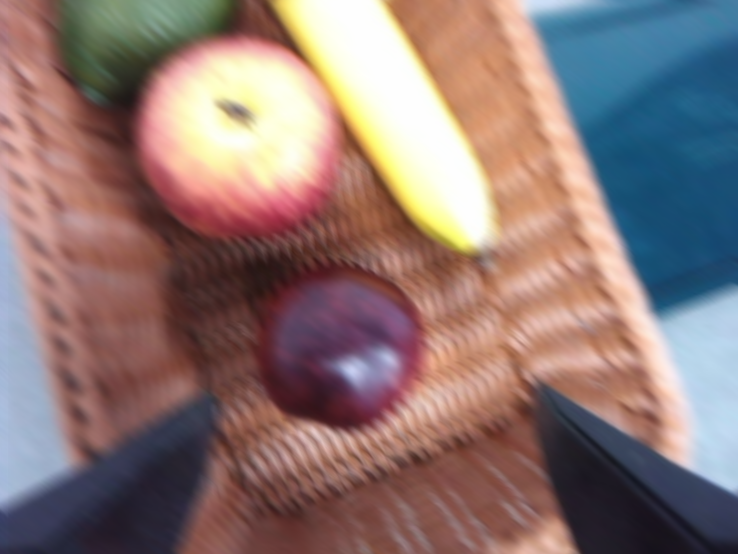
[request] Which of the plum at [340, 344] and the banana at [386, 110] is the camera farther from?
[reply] banana
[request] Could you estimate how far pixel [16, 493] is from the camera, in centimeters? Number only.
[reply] 20.7
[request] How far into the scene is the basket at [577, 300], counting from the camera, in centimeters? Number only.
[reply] 20.3
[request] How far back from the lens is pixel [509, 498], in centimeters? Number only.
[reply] 19.1
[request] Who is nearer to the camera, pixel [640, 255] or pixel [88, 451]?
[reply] pixel [88, 451]
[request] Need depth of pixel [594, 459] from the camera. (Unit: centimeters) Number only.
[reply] 9.3
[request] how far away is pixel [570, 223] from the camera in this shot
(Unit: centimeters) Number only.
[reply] 19.8
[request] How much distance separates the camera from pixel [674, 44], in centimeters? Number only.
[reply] 28.4
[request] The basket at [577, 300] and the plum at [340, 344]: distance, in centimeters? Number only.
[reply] 9.6
